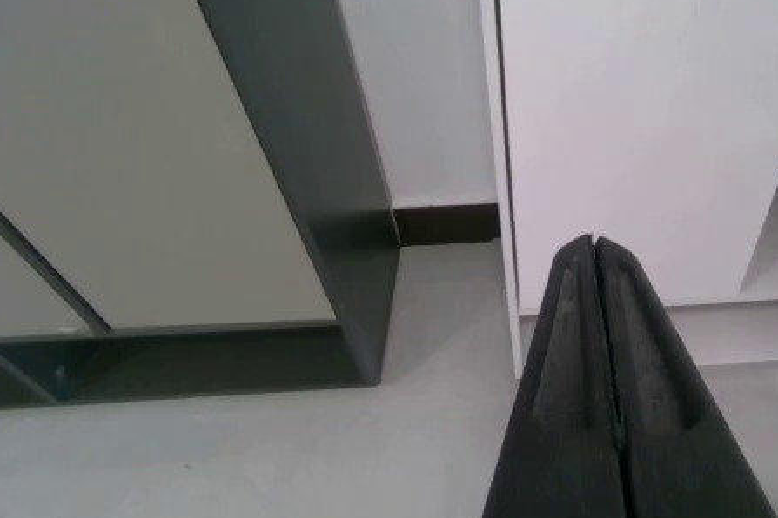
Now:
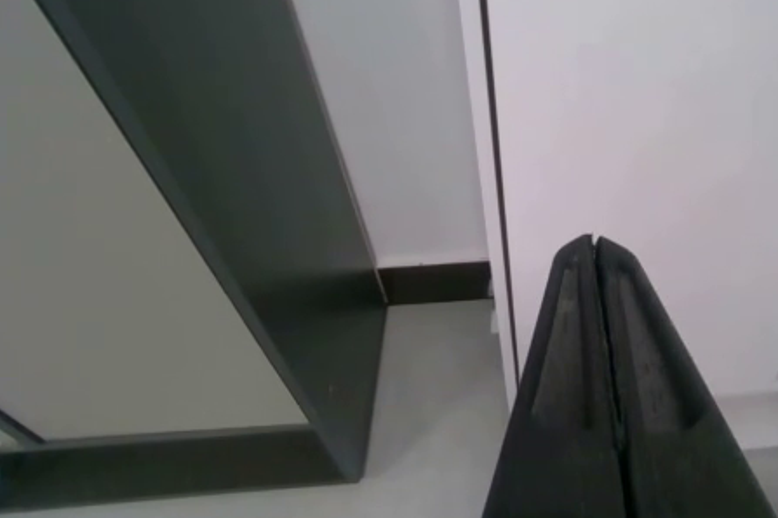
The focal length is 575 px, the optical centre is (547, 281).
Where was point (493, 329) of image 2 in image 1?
[496, 266]
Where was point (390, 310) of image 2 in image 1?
[403, 250]
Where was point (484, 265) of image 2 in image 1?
[492, 209]
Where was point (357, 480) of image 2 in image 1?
[375, 384]
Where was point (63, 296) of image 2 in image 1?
[148, 181]
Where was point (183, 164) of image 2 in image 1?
[253, 65]
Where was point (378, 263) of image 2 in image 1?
[393, 203]
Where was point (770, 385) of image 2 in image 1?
[737, 294]
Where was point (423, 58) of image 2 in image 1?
[439, 9]
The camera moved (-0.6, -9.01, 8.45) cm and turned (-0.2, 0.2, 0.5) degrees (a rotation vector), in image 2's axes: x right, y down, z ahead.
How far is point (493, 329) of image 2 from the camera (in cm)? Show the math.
In image 1: (496, 266)
Lens distortion: small
With the camera's turn undone = (496, 266) rotated by (0.2, -0.2, -0.5) degrees = (494, 264)
Parallax in y = 264 − 329 = -65 px
Pixels from centre = 264 − 281 = -17 px
Depth = (focal length × move down − pixels from centre × move ahead) ÷ parallax = (575 × (-9.01) − (-17) × 8.45) ÷ (-65) = (-5180.75 − (-143.65)) ÷ (-65) = -5037.1 ÷ (-65) = 77.5 cm
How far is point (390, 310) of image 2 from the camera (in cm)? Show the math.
In image 1: (403, 250)
Lens distortion: small
With the camera's turn undone = (403, 250) rotated by (0.2, -0.2, -0.5) degrees = (401, 249)
Parallax in y = 249 − 310 = -61 px
Pixels from centre = 249 − 281 = -32 px
Depth = (focal length × move down − pixels from centre × move ahead) ÷ parallax = (575 × (-9.01) − (-32) × 8.45) ÷ (-61) = (-5180.75 − (-270.4)) ÷ (-61) = -4910.35 ÷ (-61) = 80.5 cm
